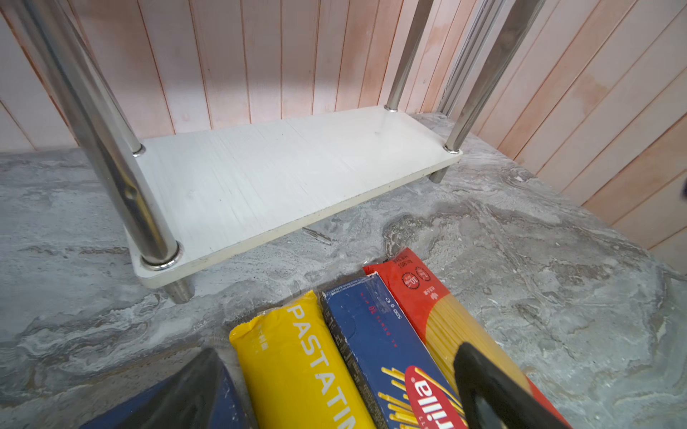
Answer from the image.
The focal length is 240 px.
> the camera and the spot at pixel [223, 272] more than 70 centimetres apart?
No
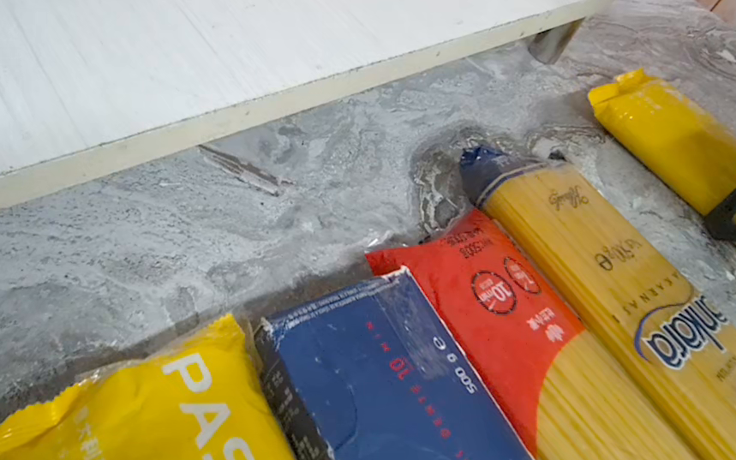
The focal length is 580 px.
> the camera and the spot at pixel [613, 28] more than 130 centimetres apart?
No
